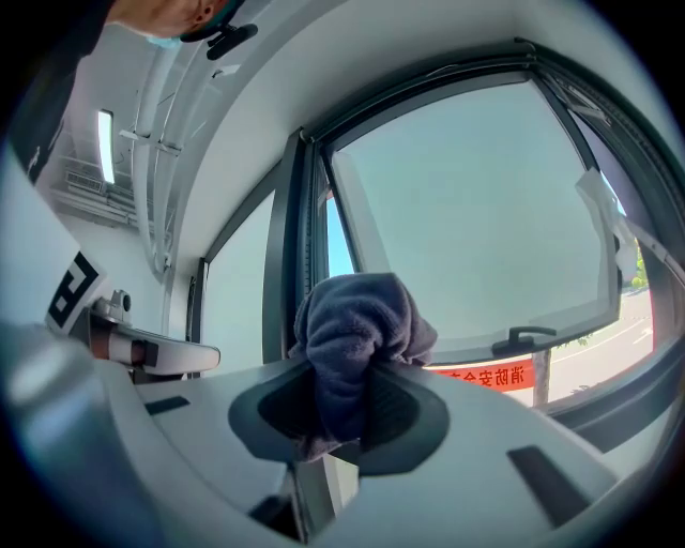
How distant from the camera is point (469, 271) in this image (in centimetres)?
36.0

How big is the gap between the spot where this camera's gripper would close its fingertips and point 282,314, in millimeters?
210

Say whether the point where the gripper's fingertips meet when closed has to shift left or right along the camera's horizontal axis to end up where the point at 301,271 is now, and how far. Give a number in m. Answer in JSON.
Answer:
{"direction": "left", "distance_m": 0.079}

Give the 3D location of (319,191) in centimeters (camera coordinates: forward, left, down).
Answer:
(42.5, 7.1, -23.5)

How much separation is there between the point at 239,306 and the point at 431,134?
3.734ft

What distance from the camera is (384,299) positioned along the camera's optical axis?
8.9cm

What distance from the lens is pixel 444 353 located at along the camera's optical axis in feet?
1.320

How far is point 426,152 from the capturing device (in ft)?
1.227

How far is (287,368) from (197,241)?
5.367ft

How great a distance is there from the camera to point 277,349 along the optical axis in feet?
0.886

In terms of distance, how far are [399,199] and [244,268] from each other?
845 millimetres

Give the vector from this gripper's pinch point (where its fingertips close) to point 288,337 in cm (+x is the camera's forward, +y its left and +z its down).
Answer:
(17.0, 9.6, 6.4)

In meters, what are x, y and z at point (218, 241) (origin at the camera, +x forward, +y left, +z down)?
(1.124, 1.035, -0.271)

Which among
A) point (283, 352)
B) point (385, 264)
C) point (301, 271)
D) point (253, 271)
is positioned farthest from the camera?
point (253, 271)

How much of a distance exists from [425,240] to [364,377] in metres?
0.421

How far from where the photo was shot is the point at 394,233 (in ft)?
1.496

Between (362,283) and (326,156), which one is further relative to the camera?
(326,156)

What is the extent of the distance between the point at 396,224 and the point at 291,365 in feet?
1.500

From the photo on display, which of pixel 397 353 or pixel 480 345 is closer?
pixel 397 353

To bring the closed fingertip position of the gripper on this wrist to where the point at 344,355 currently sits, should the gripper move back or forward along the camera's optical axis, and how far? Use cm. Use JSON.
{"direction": "back", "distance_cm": 3.0}

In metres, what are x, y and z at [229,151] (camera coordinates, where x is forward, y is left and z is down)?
(0.503, 0.490, -0.525)

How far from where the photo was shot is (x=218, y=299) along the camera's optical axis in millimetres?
1049

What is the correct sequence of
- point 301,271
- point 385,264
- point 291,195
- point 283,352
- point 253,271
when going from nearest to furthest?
point 283,352
point 301,271
point 291,195
point 385,264
point 253,271

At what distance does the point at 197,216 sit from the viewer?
826 mm

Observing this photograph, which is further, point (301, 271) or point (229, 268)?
point (229, 268)

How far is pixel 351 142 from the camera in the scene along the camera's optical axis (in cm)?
48.0

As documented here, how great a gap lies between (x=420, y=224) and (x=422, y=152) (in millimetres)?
221
